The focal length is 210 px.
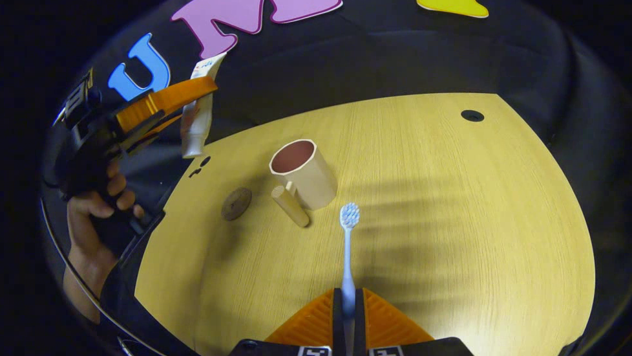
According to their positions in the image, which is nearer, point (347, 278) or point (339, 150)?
point (347, 278)

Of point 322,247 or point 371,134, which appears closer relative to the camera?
point 322,247

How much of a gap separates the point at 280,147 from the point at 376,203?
329mm

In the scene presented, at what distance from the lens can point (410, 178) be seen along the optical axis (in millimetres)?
305

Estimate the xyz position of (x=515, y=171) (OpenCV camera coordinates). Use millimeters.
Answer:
(322, -27, 224)

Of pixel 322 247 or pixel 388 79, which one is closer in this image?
pixel 322 247

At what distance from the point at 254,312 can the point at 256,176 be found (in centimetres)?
33.9

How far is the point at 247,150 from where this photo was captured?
23.91 inches

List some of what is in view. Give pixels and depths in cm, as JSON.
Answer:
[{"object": "light wooden desktop", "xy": [448, 222], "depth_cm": 22.9}]

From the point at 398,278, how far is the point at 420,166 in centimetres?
20.6

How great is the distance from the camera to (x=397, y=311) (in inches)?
3.52

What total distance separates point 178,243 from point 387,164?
560 mm

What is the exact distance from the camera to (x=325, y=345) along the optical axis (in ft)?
0.20

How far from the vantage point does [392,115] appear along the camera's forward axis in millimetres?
444

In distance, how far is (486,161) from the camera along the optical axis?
26.2 cm

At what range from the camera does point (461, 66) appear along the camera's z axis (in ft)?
1.10

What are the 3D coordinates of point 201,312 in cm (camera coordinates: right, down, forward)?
(-24.3, 28.3, 28.1)

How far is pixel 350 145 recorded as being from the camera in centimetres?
42.2
